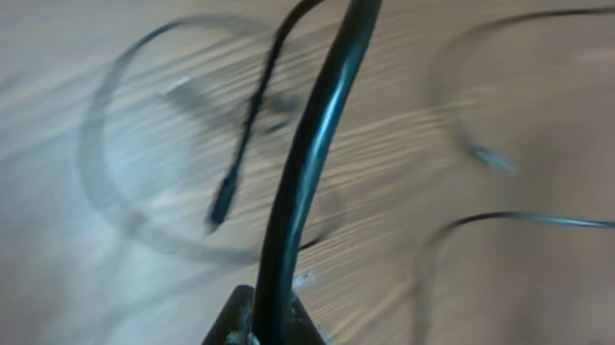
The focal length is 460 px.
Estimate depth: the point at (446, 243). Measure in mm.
Approx. 523 mm

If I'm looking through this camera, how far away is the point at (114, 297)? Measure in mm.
Approx. 342 mm

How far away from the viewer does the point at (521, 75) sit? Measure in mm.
Approx. 638 mm

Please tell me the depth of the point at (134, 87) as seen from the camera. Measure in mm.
Approx. 369 mm

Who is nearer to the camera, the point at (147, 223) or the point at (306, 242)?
The point at (147, 223)

